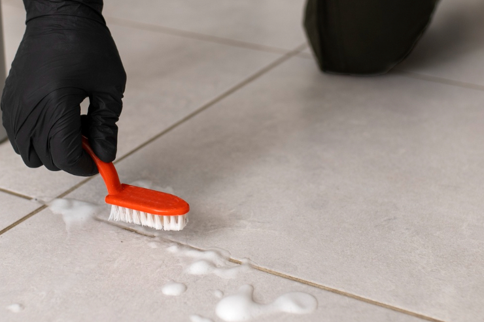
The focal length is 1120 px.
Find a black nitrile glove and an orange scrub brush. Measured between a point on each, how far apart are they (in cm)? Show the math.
Black nitrile glove: pixel (65, 82), depth: about 93.4 cm
Orange scrub brush: pixel (139, 200), depth: about 96.0 cm
Gap across the image: about 11.8 cm
Depth gap = 96.0 - 93.4 = 2.6 cm
Distance = sqrt(gap across the image^2 + depth gap^2) = sqrt(11.8^2 + 2.6^2) = 12.1 cm
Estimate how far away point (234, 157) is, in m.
1.120
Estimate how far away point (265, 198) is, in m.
1.040
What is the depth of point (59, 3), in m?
0.968
